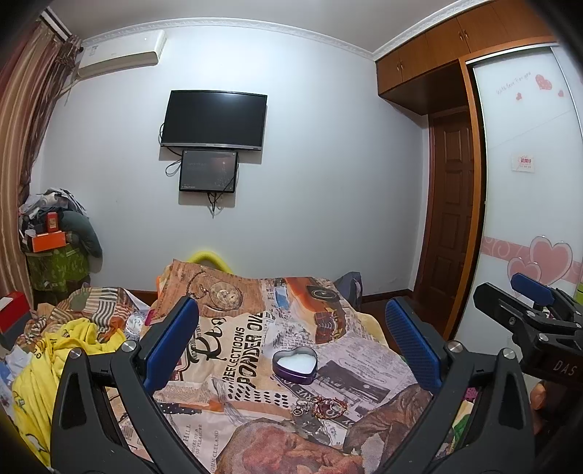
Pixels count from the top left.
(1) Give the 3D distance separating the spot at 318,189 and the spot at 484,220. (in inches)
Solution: My estimate is 48.4 in.
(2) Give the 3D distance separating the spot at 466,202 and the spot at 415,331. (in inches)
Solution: My estimate is 83.0 in.
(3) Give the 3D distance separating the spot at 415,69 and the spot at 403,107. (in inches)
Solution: My estimate is 26.1 in.
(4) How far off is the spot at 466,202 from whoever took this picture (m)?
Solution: Depth: 1.531 m.
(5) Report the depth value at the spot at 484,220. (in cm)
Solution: Looks like 93.2 cm.
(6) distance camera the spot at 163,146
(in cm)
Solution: The depth is 129.5 cm.
